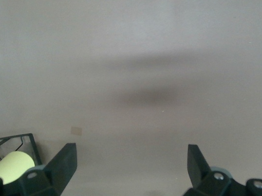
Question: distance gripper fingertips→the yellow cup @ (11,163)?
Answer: That's about 40.1 cm.

